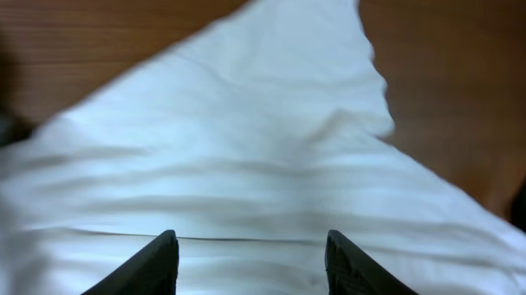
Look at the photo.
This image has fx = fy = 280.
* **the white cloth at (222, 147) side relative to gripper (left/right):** left
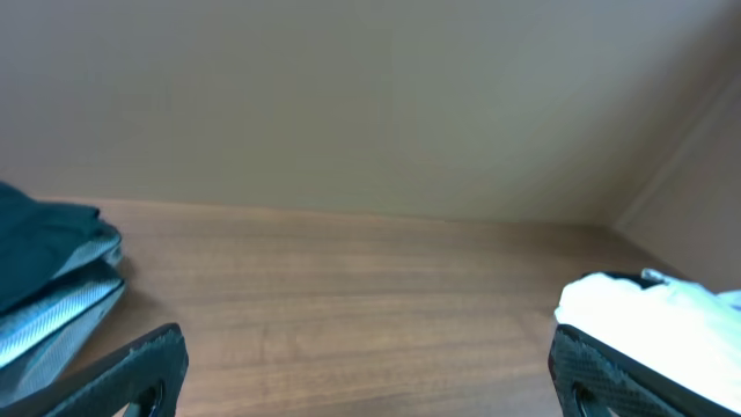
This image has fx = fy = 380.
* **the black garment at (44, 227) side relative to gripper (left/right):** left
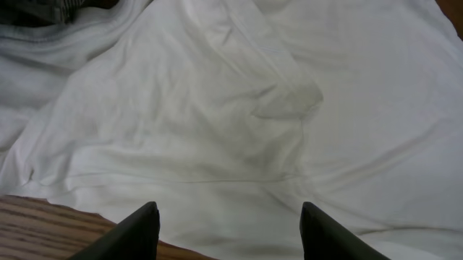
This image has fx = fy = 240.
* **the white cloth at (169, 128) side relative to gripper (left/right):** left
